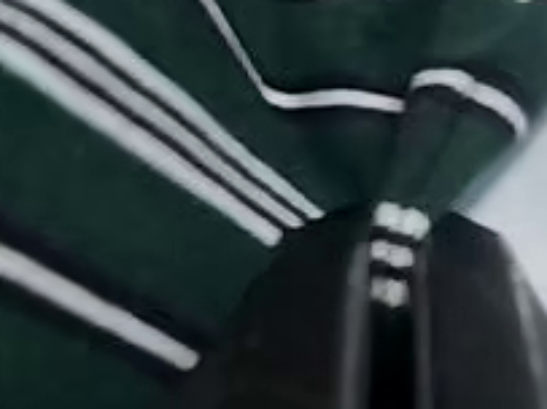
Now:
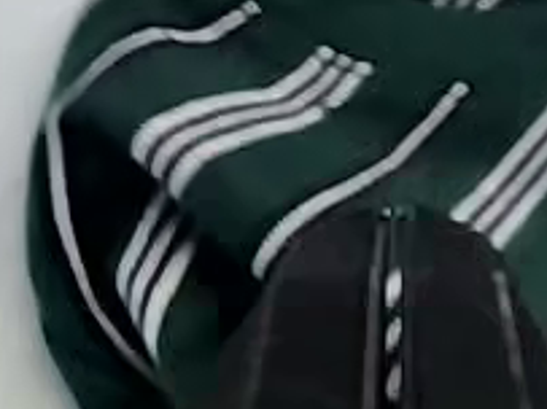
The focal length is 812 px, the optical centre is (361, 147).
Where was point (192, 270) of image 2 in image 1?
out of view
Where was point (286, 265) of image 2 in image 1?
on the gripper
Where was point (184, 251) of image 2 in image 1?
out of view
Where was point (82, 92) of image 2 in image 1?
out of view
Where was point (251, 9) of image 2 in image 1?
out of view
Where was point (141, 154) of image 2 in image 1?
out of view
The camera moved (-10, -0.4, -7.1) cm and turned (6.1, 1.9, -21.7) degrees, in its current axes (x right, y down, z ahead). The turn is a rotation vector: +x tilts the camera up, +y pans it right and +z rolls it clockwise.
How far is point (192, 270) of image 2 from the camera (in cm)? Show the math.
In image 1: out of view, so can't triangulate
Estimated depth ≈ 12.1 cm
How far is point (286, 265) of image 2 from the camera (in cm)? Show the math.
In image 1: it moves with the camera, so can't triangulate
Estimated depth ≈ 7.4 cm
